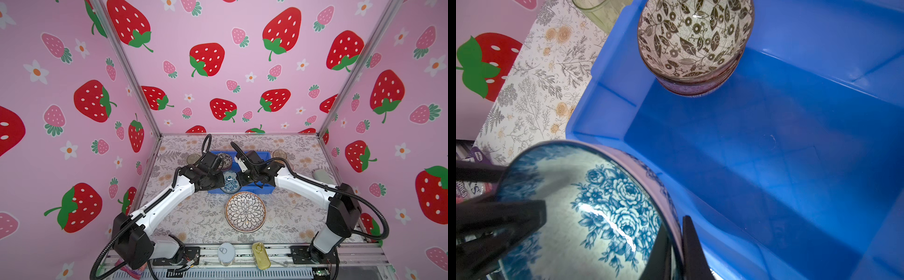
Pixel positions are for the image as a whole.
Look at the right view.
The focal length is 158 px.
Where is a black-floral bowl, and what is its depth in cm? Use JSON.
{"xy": [693, 36], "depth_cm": 21.0}
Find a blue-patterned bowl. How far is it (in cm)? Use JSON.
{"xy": [591, 206], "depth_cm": 12.5}
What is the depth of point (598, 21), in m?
0.231
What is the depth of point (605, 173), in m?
0.116
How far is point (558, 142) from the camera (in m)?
0.086
